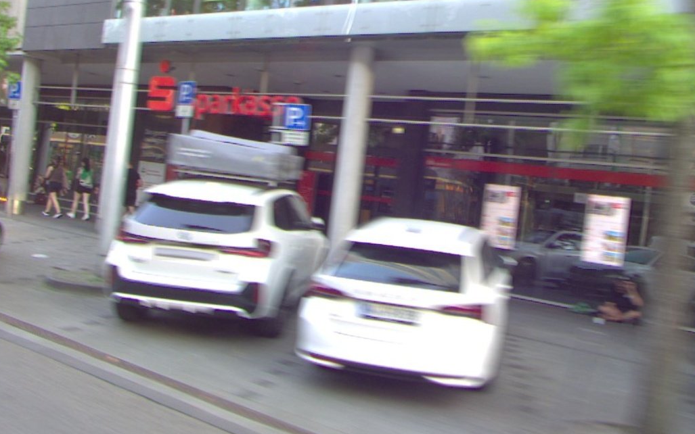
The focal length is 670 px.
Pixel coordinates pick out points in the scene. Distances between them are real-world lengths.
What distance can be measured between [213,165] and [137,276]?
153cm

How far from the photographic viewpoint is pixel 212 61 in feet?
47.8

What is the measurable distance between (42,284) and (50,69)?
11.6 meters

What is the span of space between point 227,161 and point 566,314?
22.3ft

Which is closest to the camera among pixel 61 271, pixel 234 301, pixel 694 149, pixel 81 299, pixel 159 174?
pixel 694 149

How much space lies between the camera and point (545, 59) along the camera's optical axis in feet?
14.8

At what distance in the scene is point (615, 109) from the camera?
15.7 ft

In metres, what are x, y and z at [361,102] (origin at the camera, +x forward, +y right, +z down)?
(11.40, 0.24, -1.88)

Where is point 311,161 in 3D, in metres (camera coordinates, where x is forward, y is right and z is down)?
(17.88, -0.92, -1.41)

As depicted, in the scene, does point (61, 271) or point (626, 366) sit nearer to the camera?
point (626, 366)

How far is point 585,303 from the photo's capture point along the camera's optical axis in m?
11.9

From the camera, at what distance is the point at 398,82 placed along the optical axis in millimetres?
13455

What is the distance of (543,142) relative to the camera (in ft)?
52.1

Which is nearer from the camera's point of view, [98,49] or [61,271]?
[61,271]

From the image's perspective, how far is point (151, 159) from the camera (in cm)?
1937

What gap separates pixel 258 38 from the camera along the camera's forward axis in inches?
482

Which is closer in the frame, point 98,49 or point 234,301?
point 234,301

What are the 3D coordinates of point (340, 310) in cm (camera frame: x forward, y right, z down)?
(566, -5, 76)

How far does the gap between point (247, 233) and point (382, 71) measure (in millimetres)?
6479

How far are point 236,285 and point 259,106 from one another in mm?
6676

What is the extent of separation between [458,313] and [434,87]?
8.68 m

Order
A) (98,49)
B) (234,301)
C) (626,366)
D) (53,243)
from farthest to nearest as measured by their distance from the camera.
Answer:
(98,49), (53,243), (626,366), (234,301)

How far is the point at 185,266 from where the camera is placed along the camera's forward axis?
686 cm
